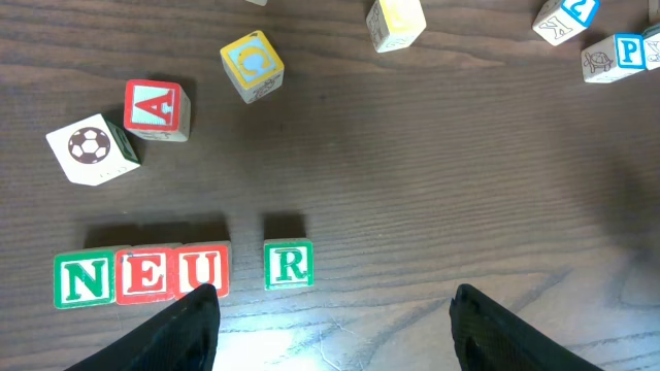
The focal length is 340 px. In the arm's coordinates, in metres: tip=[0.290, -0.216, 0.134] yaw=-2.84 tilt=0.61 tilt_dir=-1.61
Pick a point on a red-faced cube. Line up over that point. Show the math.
Red-faced cube: at (157, 111)
Spot straight below the gripper: (287, 260)
Gap right in the image ≈ -0.079 m
Gap up in the image ≈ 0.086 m
Image right, in the arm's axes = (cos(yaw), sin(yaw)) = (cos(-2.84), sin(-2.84)) = (-0.955, -0.297)
Image up, in the arm's axes = (-sin(yaw), cos(yaw)) = (0.297, -0.955)
Move = gap right × image right + gap up × image up = -0.079 × (-0.955, -0.297) + 0.086 × (0.297, -0.955) = (0.101, -0.059) m
New position = tip + move = (0.290, -0.216) + (0.101, -0.059) = (0.391, -0.275) m
Length of the move = √(0.101² + (-0.059)²) = 0.117 m
Lined up already (within 0.02 m)? 0.117 ≥ 0.02, so no
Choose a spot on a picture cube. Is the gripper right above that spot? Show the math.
Picture cube: at (564, 17)
Spot straight below the gripper: (287, 260)
Gap right in the image ≈ 0.215 m
Gap up in the image ≈ 0.189 m
Image right, in the arm's axes = (cos(yaw), sin(yaw)) = (cos(-2.84), sin(-2.84)) = (-0.955, -0.297)
Image up, in the arm's axes = (-sin(yaw), cos(yaw)) = (0.297, -0.955)
Move = gap right × image right + gap up × image up = 0.215 × (-0.955, -0.297) + 0.189 × (0.297, -0.955) = (-0.149, -0.244) m
New position = tip + move = (0.290, -0.216) + (-0.149, -0.244) = (0.141, -0.460) m
Length of the move = √((-0.149)² + (-0.244)²) = 0.286 m
Lined up (within 0.02 m)? 0.286 ≥ 0.02, so no
